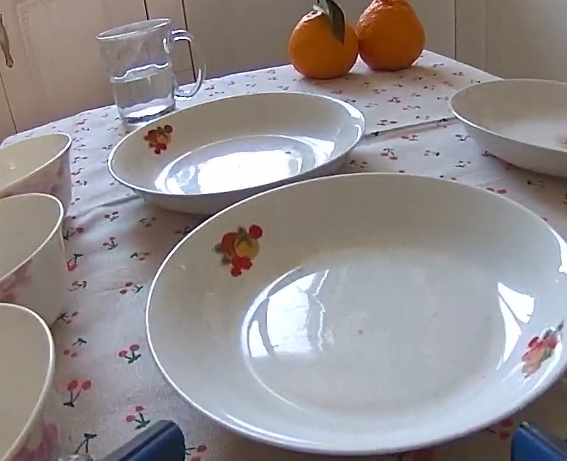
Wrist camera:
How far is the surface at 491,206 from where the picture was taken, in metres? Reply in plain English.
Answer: Along the camera's viewing axis, the surface at 491,206 is 0.258 metres out.
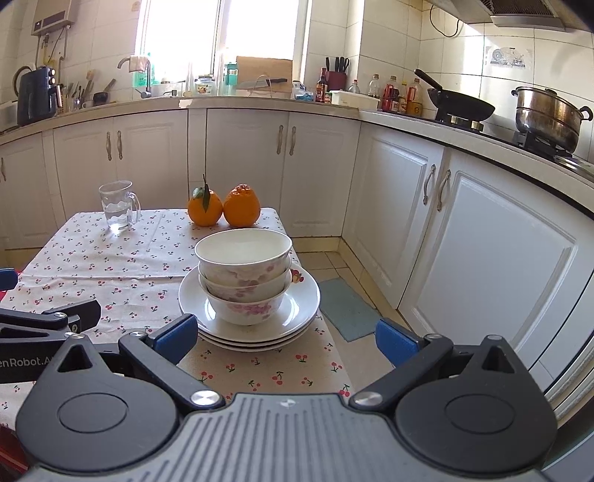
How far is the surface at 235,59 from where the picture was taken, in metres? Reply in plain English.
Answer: Along the camera's viewing axis, the surface at 235,59 is 1.335 metres out.
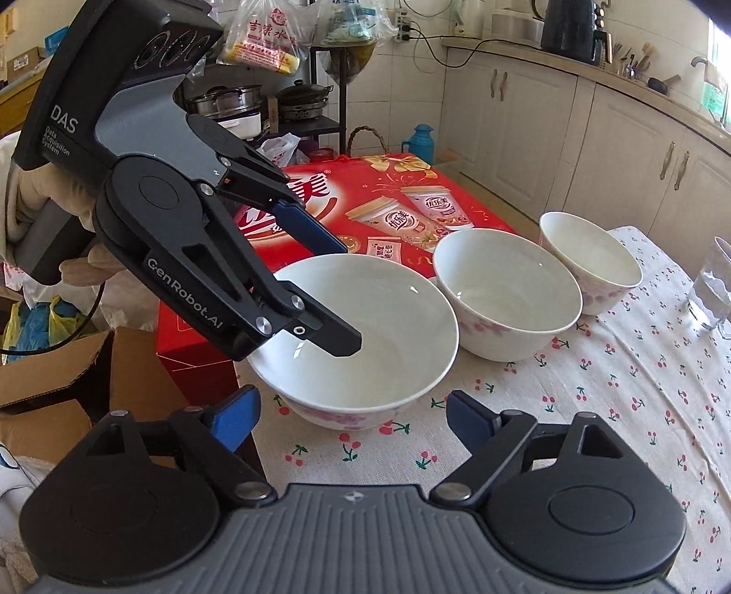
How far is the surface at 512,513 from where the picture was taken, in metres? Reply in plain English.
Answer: Along the camera's viewing axis, the surface at 512,513 is 0.047 metres out.
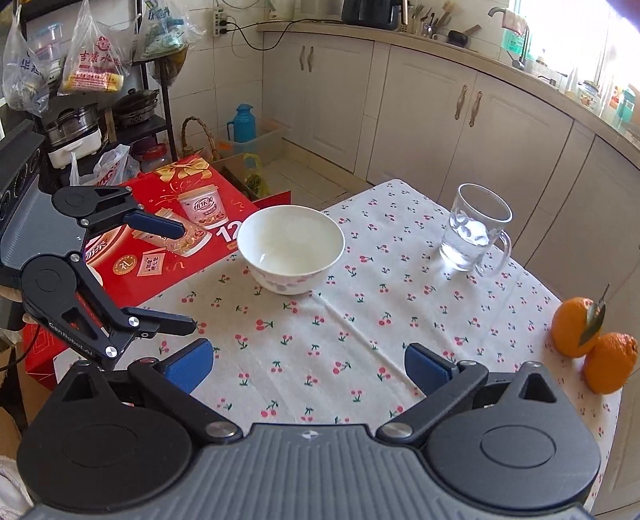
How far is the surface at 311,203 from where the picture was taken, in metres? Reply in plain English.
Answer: Along the camera's viewing axis, the surface at 311,203 is 1.436 metres out.
